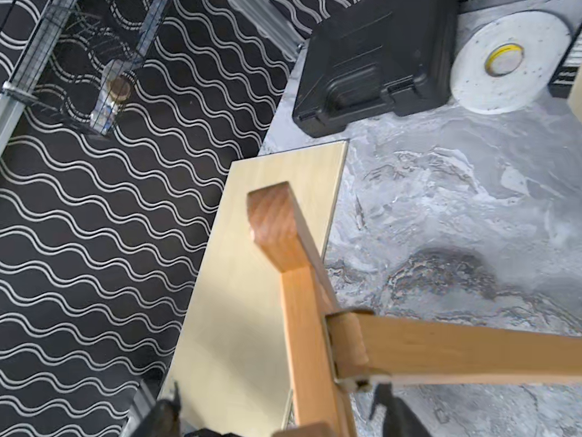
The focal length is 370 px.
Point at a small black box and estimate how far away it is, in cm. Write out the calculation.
Pixel: (380, 48)
Edges: (304, 68), (455, 30)
Span in pixels = √((455 - 304)² + (68 - 30)²) = 156 px
Real span ≈ 22.5 cm
Distance = focal length × real span / span in pixels = 370 × 22.5 / 156 = 53.4 cm
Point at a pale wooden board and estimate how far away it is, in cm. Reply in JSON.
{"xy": [229, 369], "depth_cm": 57.8}
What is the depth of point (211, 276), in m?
0.699
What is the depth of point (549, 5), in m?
0.428
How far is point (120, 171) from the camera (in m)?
0.644
